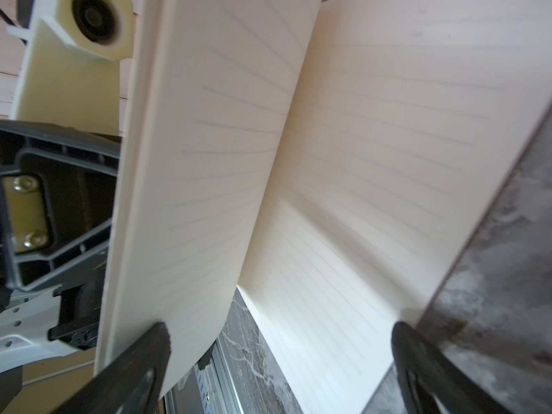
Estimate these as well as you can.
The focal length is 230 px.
### Depth of pixel column 253, row 298 minus depth of pixel column 502, row 186? Use m. A rough figure will do.
0.14

### Depth of pixel column 195, row 391 minus depth of pixel column 418, row 96? Use m. A rough figure will do.
0.27

### Depth of pixel column 354, row 398 minus depth of pixel column 459, row 165? Use m. A rough figure will do.
0.04

### How far away from the viewer does pixel column 370, row 302 sit? Use m. A rough figure will do.
0.11

